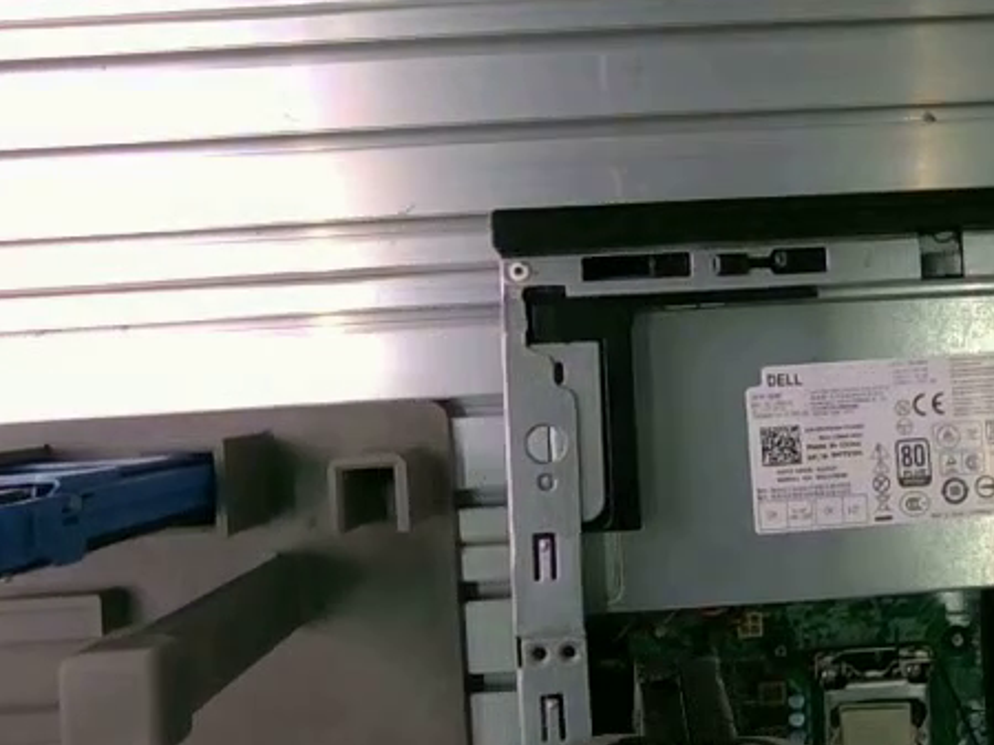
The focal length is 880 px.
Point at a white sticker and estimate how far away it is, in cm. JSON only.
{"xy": [860, 443], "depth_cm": 22.3}
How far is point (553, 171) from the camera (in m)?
0.38
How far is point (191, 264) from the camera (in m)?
0.38
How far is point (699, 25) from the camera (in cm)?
38.8
